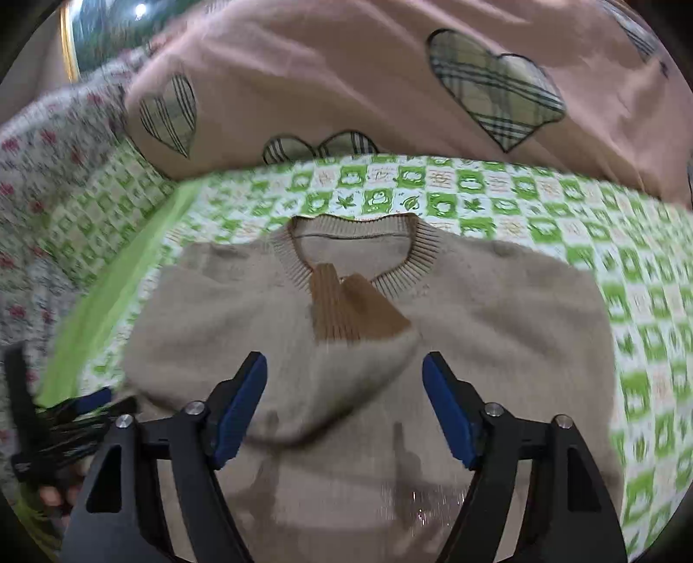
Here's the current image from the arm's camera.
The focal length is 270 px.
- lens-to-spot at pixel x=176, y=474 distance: 1.8in.
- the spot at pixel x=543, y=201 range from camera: 10.4in.
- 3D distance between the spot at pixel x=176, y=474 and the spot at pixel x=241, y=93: 18.7in.
